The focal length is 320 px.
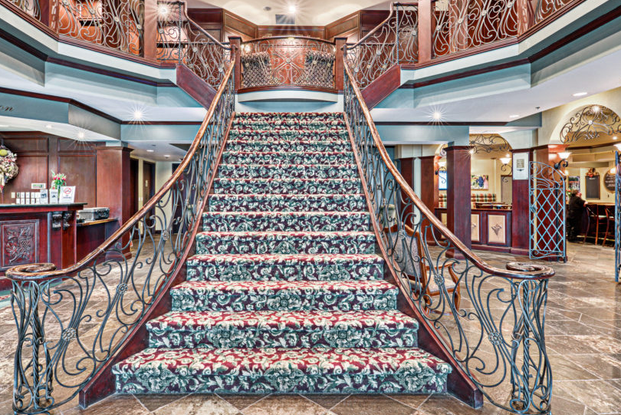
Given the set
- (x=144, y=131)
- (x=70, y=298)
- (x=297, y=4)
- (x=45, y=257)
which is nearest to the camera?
(x=70, y=298)

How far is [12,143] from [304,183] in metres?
8.39

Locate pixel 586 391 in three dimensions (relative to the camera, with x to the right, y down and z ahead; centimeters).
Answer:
(182, 121, 229)

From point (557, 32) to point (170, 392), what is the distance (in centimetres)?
527

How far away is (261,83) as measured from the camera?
7889mm

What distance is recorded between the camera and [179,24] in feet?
15.9

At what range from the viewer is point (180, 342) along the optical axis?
7.34 feet

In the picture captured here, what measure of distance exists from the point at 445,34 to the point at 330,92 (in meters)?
3.02

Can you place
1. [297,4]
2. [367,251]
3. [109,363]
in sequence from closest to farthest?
[109,363] < [367,251] < [297,4]

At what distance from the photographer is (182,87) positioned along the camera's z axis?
5.10 meters

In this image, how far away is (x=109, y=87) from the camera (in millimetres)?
4683

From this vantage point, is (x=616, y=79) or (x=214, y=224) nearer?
(x=214, y=224)

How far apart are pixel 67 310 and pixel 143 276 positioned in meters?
1.60

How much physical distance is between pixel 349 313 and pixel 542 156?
658 cm

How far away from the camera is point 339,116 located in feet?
18.7

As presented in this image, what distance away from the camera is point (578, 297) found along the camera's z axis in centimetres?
440

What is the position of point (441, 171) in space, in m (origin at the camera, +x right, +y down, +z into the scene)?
(5.70, -1.64, 14.30)

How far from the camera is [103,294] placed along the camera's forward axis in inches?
164

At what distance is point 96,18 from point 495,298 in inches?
284

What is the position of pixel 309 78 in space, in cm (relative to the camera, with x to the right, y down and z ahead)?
(-6, -339, 817)

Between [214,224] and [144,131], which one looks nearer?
[214,224]

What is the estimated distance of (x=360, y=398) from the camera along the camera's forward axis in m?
2.11
